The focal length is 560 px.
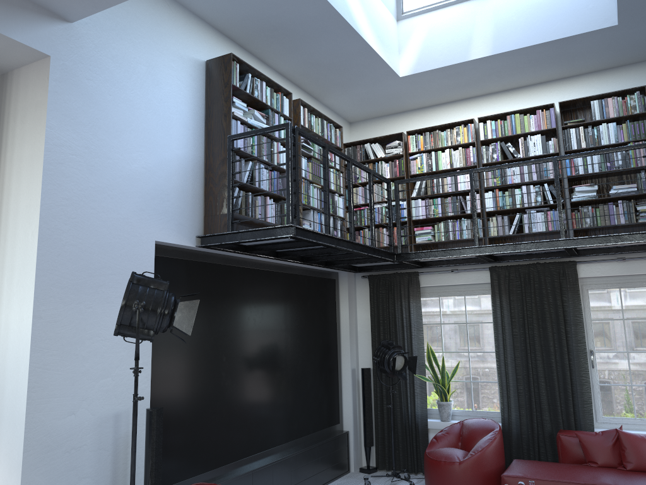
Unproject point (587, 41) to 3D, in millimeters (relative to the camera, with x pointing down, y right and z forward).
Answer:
(-1818, 2690, 5695)

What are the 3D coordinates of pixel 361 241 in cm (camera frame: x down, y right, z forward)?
(28, 50, 719)

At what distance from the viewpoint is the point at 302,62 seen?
599 cm

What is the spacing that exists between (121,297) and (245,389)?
5.99 feet

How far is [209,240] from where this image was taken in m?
4.67

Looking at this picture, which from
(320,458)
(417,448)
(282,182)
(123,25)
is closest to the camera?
(123,25)

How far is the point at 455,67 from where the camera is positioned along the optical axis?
20.3 feet

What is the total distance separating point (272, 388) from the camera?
5667mm

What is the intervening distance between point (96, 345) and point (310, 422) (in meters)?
3.21

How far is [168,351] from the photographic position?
4451 millimetres

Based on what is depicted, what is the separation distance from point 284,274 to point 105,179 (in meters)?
2.59

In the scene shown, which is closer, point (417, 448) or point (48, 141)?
point (48, 141)

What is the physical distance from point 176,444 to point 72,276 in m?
1.69

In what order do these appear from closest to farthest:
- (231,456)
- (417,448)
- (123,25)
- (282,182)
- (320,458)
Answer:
(123,25)
(231,456)
(282,182)
(320,458)
(417,448)

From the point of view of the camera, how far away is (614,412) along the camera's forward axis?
5.94m

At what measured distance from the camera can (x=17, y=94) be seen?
12.3 feet

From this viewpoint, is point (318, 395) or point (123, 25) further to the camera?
point (318, 395)

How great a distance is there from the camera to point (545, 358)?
6.13 m

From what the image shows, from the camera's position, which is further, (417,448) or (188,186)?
(417,448)

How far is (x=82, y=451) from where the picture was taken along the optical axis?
354 centimetres

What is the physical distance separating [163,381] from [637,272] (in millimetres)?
4874

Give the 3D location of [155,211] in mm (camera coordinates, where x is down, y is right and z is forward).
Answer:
(-63, -1297, 4329)

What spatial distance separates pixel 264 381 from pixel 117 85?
10.2 feet
